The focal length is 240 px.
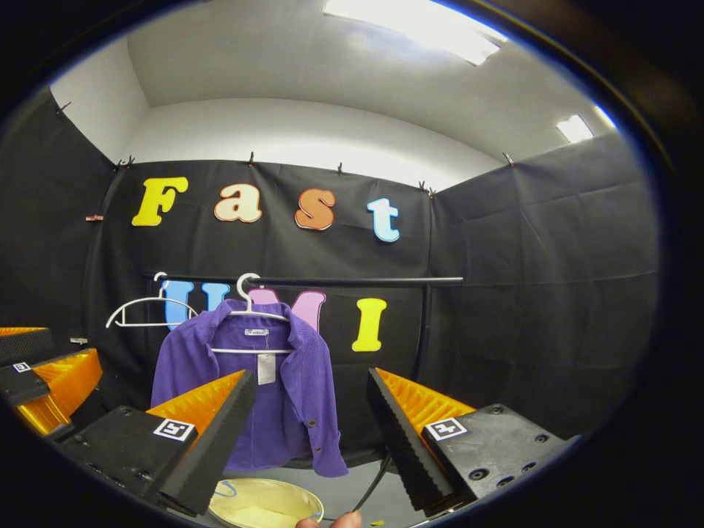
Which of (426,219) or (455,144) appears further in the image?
(455,144)

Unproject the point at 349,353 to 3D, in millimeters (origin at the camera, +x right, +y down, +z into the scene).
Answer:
(0, 471, 1028)

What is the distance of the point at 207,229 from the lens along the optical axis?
36.10 inches

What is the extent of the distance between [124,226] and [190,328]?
915 millimetres

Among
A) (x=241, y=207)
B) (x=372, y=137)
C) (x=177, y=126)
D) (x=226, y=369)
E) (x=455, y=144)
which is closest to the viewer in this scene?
(x=226, y=369)

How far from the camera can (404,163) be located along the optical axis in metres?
1.862

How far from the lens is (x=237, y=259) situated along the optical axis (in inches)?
37.23

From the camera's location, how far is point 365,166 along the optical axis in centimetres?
145.4

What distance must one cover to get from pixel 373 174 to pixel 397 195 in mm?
219

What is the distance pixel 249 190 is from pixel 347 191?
0.549 metres

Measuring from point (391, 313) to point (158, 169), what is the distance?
1.524 metres

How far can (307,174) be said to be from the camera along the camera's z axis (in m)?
1.224

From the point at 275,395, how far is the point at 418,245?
1.214 metres

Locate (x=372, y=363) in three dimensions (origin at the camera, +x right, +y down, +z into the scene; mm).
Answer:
(116, 551, 1064)

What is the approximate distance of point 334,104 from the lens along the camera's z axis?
209.1 cm

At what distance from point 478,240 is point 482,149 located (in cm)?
268.4

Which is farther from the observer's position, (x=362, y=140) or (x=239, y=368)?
(x=362, y=140)

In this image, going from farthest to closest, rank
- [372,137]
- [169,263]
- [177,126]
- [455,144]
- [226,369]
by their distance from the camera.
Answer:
[455,144]
[372,137]
[177,126]
[169,263]
[226,369]

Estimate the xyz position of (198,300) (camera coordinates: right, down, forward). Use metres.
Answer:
(-0.645, 0.175, 0.829)

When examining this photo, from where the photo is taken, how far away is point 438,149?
91.66 inches

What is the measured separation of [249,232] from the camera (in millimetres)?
1000

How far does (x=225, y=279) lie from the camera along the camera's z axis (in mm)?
480

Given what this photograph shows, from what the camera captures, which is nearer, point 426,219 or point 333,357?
point 333,357
